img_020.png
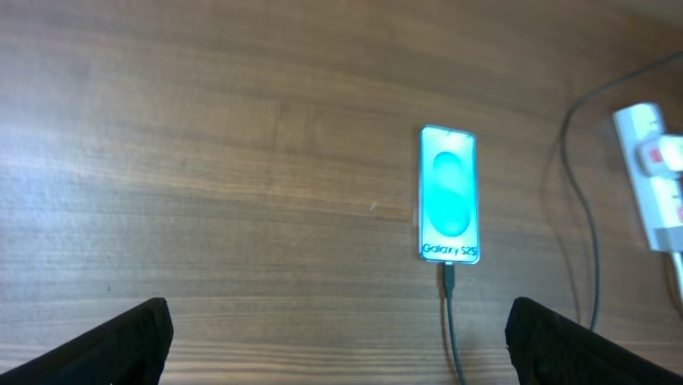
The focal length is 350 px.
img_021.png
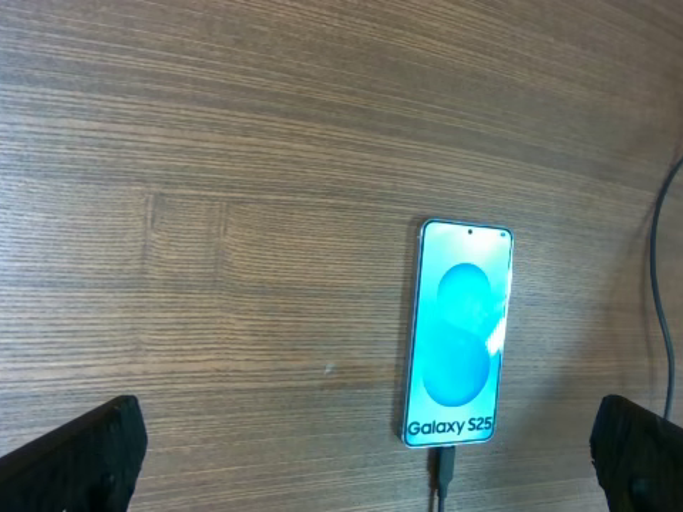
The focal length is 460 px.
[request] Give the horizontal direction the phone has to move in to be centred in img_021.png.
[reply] left
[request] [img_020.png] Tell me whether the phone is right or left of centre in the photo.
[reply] right
